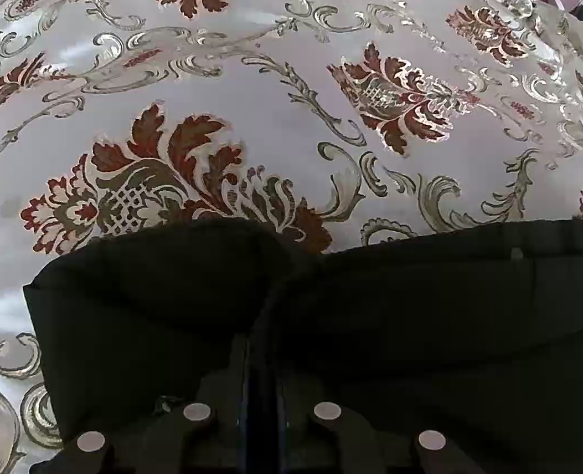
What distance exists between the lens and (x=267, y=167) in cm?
22.1

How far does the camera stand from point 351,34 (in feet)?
1.21

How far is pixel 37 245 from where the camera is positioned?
16.2 cm

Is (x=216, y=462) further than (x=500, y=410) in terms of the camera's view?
No

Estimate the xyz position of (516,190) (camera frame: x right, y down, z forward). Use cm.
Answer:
(21.1, -4.6, 26.5)

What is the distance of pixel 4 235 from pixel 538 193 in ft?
1.42

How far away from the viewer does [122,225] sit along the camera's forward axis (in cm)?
17.8

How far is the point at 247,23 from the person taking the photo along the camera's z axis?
13.20 inches

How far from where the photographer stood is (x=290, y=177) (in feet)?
0.75

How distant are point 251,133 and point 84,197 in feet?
0.39

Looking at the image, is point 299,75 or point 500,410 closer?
point 500,410

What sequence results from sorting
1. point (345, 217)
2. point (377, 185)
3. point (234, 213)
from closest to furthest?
1. point (234, 213)
2. point (345, 217)
3. point (377, 185)

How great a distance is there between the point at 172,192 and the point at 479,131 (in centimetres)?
30.1

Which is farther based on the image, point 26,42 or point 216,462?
point 26,42

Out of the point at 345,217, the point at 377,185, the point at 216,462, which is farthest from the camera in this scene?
the point at 377,185

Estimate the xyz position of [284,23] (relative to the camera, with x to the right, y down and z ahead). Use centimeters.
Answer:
(-0.2, -24.7, 33.9)

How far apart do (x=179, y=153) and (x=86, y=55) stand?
23.6 cm

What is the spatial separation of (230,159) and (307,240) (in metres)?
0.07

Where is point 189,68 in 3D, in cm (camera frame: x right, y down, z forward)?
(-7.8, -13.6, 23.9)

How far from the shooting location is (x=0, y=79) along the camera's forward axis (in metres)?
0.28

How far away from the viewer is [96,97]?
20.9 centimetres

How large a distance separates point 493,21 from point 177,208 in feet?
2.03

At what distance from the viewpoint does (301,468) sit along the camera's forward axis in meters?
0.06
